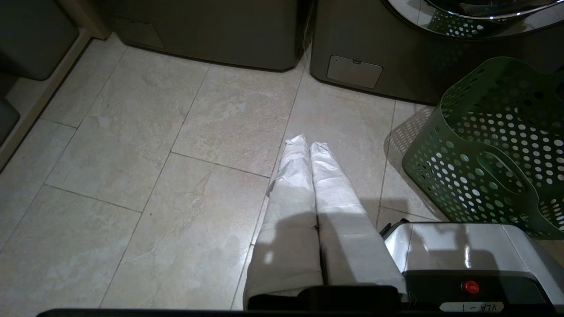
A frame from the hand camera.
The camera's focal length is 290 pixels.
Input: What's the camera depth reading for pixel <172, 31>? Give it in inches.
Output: Along the camera's viewing axis, pixel <172, 31> is 36.8 inches out.
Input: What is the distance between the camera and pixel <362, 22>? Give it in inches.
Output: The camera's distance to pixel <362, 22> comes out to 29.6 inches.
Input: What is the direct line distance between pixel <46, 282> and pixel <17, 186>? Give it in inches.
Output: Measured point to point, pixel <46, 282> and pixel <17, 186> are 12.9 inches apart.
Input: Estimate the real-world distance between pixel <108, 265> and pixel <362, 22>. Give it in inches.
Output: Going straight from pixel <108, 265> to pixel <362, 22> covers 38.1 inches.
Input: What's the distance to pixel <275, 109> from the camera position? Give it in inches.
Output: Seen from the camera, pixel <275, 109> lies at a depth of 38.8 inches.
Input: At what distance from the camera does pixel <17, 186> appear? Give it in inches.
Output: Measured from the camera, pixel <17, 186> is 34.9 inches away.
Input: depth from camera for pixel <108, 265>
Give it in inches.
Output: Looking through the camera, pixel <108, 265> is about 31.5 inches away.
